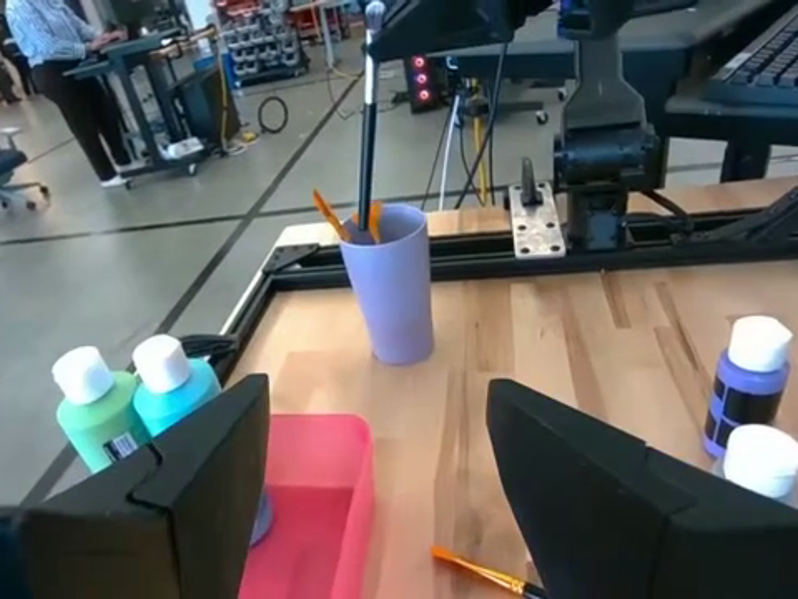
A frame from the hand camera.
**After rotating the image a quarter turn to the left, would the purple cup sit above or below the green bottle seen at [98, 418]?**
above

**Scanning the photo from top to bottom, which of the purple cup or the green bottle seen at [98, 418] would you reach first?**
the purple cup

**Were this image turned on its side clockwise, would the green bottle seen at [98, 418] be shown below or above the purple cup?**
above

